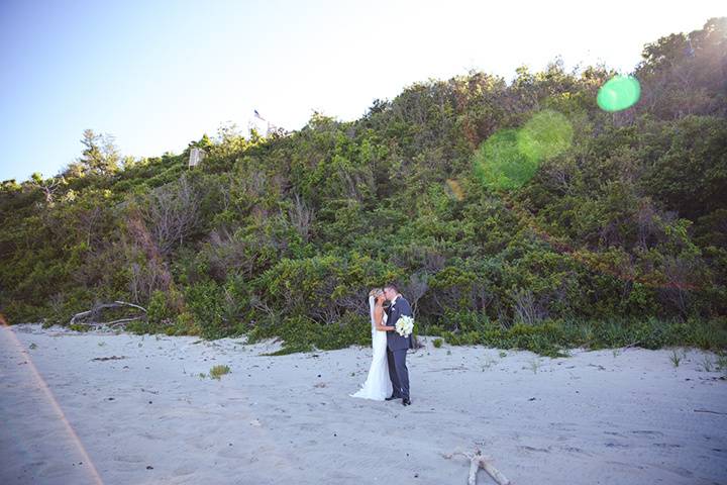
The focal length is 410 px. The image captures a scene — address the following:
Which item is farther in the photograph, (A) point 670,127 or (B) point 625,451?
(A) point 670,127

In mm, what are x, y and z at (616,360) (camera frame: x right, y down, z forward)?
(4649, 2162, 7605)

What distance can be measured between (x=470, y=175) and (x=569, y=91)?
8943 mm

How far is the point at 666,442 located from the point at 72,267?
2299 cm

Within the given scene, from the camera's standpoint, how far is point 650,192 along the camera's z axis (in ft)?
42.4

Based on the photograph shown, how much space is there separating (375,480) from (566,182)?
50.5ft

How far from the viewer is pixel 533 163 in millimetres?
17141

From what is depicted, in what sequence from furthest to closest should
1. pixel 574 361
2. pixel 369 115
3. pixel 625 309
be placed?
pixel 369 115
pixel 625 309
pixel 574 361

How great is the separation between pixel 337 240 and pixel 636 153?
11.2 meters

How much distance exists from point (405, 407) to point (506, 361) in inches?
126

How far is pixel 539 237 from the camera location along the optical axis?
43.4ft

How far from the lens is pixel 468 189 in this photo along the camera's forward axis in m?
17.4

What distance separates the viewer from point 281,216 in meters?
17.7

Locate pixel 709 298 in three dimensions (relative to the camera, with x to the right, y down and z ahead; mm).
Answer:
(7502, 1216, 8977)

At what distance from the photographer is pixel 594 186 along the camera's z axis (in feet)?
48.4

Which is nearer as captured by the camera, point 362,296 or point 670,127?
point 362,296

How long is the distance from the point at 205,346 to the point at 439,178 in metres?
12.5

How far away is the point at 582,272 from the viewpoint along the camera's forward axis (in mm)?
10680

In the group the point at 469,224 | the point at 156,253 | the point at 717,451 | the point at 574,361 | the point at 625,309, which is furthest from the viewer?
the point at 156,253

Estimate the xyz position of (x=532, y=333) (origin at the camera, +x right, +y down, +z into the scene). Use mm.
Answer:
(3746, 2024, 9164)

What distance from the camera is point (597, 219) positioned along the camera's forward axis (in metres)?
12.4

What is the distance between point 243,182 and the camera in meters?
20.5
